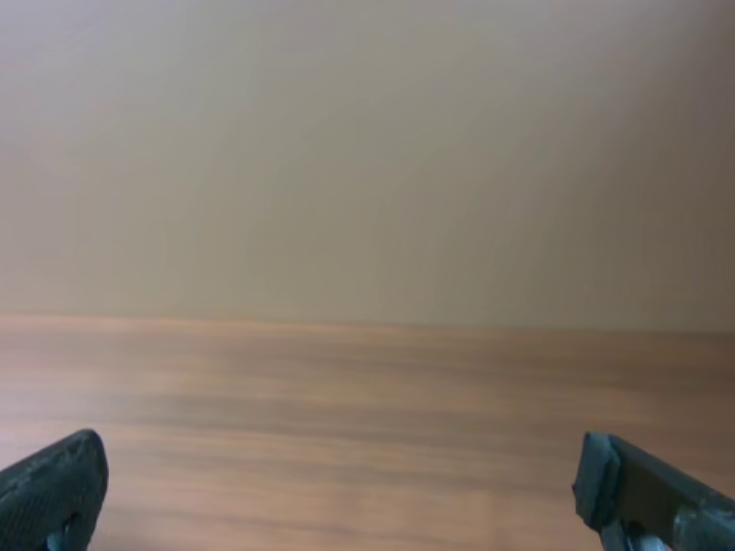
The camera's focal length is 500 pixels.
- the spot at pixel (164, 521) depth (from camera): 34cm
- 3D distance between the spot at pixel (164, 521) and the spot at pixel (302, 384): 19cm
- nearer of the spot at pixel (708, 308) and the spot at pixel (241, 461): The spot at pixel (241, 461)
- the spot at pixel (11, 69) camera range: 57cm
- shallower of the spot at pixel (302, 384) and the spot at pixel (156, 215): The spot at pixel (302, 384)
- the spot at pixel (496, 409) camera depth: 47cm
- 3D distance between the spot at pixel (496, 409) and the spot at pixel (11, 69): 67cm
